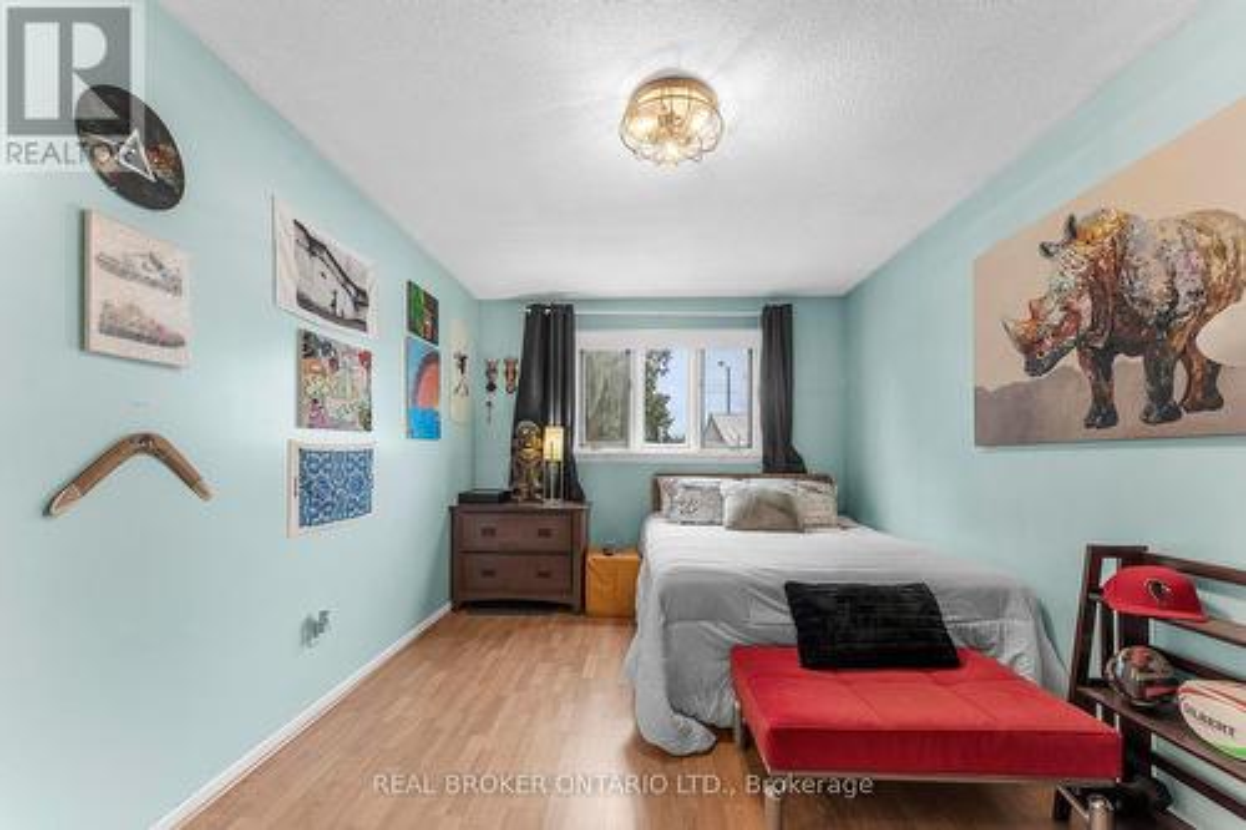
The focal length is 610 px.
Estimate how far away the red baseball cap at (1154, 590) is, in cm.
164.9
